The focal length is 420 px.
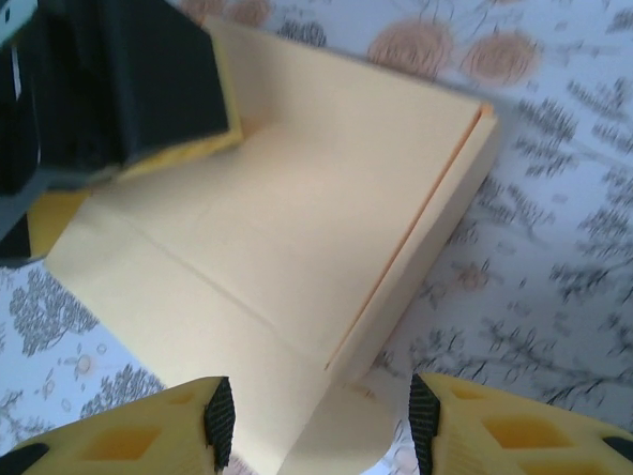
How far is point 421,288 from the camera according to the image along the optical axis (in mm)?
169

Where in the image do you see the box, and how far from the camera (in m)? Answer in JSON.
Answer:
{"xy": [294, 215], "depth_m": 0.151}

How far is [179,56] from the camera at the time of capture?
127 mm

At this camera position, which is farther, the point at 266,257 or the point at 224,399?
the point at 266,257

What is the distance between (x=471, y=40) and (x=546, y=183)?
0.252 ft

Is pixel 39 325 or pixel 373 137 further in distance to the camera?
pixel 39 325

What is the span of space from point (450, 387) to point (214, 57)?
123 millimetres

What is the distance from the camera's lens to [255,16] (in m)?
0.24

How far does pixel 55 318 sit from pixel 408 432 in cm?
20.4

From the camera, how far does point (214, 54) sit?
14.0cm

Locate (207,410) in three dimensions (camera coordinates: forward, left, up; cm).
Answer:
(7.5, 2.0, -3.1)

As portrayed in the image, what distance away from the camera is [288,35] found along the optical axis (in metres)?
0.23

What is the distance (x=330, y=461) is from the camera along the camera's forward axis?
0.458 ft

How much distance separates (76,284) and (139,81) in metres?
0.11

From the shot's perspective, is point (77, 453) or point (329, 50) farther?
point (329, 50)

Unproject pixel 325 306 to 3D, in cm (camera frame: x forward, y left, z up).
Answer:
(13.7, -0.3, -2.2)

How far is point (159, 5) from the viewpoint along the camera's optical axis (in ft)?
0.41

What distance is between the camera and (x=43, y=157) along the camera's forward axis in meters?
0.10
